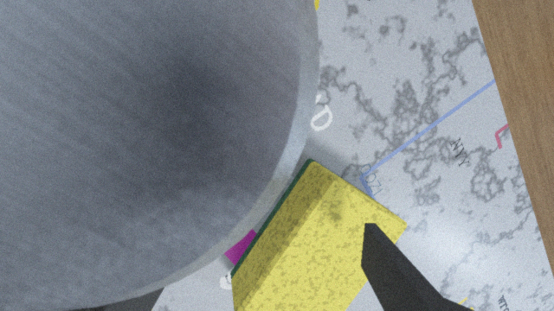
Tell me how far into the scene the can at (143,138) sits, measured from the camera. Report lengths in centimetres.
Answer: 3.0 centimetres
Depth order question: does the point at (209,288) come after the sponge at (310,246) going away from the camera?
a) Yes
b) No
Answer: a
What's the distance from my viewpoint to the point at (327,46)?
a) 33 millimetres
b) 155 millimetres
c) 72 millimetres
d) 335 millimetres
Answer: b
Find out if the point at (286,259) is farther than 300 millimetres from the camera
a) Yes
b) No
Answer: b
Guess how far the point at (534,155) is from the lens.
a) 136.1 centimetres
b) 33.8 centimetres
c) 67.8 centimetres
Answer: a
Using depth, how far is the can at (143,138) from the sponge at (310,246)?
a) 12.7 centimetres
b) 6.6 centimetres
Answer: a
